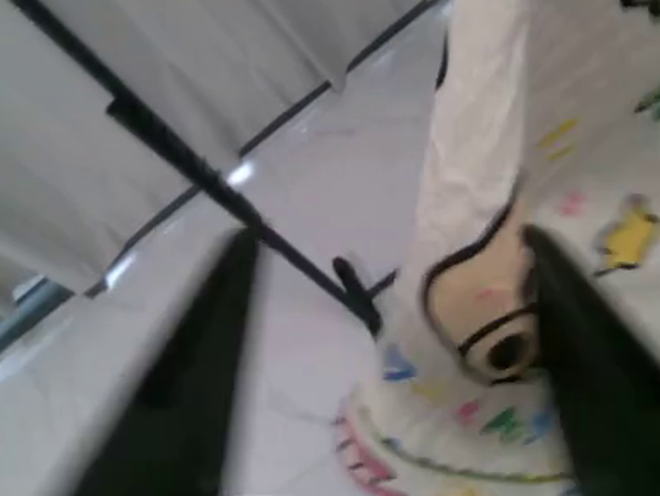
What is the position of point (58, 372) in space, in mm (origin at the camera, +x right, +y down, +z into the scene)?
(-774, 357, 1581)

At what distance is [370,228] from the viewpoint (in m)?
1.34

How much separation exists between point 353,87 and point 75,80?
0.73m

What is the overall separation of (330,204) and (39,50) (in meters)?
0.76

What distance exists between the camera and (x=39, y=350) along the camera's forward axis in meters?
1.67

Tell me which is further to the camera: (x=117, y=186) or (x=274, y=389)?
(x=117, y=186)

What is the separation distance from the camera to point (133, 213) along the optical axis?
1.65 m

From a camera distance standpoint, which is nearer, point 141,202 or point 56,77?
point 56,77

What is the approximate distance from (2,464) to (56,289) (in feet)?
1.64

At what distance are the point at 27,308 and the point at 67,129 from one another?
59.8 cm

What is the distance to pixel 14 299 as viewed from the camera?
1.66m

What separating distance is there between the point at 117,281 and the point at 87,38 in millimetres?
697

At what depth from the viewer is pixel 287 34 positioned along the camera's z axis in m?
1.49

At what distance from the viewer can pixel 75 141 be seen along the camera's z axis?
57.03 inches

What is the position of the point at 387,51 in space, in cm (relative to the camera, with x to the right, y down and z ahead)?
(16.9, -56.9, 160.0)

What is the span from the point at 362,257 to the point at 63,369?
939 mm

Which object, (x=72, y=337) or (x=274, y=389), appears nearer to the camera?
(x=274, y=389)

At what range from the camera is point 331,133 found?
1.54 meters

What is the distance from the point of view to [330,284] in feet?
3.33

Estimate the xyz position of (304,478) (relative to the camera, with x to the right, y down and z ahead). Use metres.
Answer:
(-0.050, 0.464, 1.109)

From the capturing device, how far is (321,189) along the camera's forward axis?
147.1 cm
